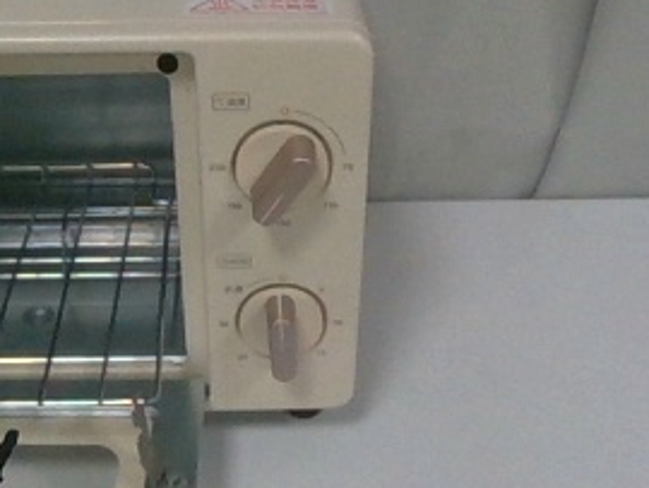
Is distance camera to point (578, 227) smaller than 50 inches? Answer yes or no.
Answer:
yes
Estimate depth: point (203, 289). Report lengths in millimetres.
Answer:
It's about 386 millimetres away.
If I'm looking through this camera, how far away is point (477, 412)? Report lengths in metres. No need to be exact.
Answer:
Around 0.47 metres.
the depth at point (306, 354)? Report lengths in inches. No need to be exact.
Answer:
That's 16 inches.
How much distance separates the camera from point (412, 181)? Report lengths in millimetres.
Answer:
Looks like 618 millimetres.
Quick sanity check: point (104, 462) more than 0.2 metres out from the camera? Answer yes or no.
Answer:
yes
